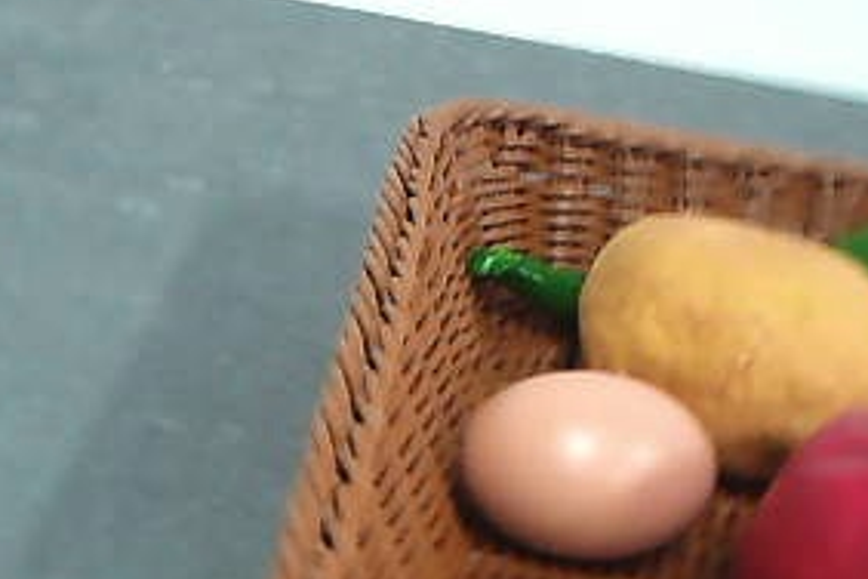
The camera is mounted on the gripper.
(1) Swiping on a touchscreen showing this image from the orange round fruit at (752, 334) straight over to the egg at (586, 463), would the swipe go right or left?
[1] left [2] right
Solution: [1]
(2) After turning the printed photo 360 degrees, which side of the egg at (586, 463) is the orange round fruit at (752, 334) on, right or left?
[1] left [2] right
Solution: [2]
